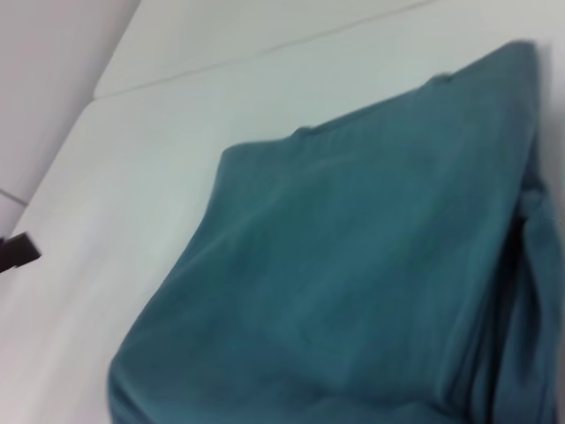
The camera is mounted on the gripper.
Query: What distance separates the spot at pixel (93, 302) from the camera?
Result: 50.7 cm
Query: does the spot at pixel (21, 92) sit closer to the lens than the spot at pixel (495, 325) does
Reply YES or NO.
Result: NO
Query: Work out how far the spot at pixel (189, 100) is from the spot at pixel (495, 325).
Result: 42.8 cm
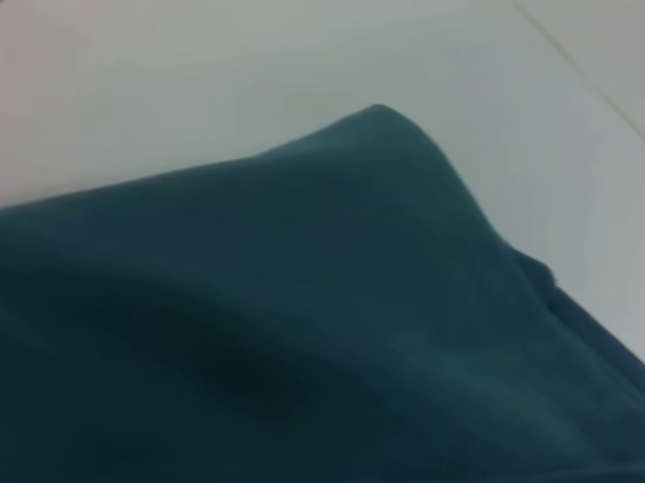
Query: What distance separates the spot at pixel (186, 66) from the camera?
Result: 31.7 cm
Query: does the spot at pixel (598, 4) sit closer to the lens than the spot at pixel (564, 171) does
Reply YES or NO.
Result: NO
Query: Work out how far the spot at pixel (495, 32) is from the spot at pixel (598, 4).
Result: 7.4 cm
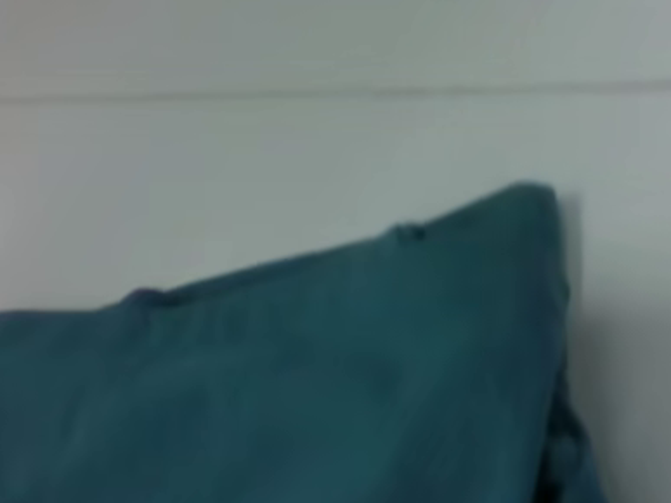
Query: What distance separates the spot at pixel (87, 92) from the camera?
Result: 55.3 cm
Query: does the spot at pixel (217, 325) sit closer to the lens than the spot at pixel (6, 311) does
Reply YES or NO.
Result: YES
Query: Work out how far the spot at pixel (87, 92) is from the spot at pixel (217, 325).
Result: 22.4 cm
